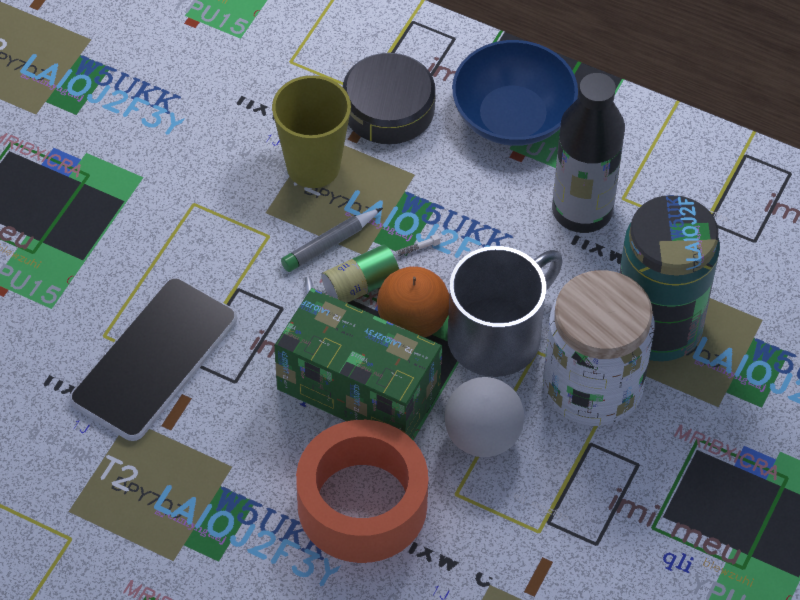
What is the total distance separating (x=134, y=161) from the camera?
225.0cm

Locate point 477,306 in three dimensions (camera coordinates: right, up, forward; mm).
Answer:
(68, -6, 2164)

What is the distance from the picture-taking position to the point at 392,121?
7.333 feet

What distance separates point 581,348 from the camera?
200.9 cm

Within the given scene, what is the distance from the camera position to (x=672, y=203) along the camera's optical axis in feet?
6.72

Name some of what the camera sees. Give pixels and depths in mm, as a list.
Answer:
- can (390, 98): 2248 mm
- mug (498, 308): 2163 mm

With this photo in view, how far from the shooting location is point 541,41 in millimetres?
3513

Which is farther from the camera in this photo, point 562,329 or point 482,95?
point 482,95

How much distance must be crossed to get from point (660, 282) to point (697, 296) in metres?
0.04

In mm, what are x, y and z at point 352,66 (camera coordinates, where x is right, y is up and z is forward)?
(-44, 214, 2273)

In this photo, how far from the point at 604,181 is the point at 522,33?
1.40 m

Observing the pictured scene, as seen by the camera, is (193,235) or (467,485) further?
(193,235)

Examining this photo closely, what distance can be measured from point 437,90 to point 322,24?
13.3cm

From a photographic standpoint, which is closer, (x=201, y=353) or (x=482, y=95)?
(x=201, y=353)

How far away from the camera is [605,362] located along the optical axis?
6.616ft

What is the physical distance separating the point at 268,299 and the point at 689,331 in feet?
1.21

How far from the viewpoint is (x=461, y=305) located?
2154 millimetres

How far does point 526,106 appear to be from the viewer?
2284mm
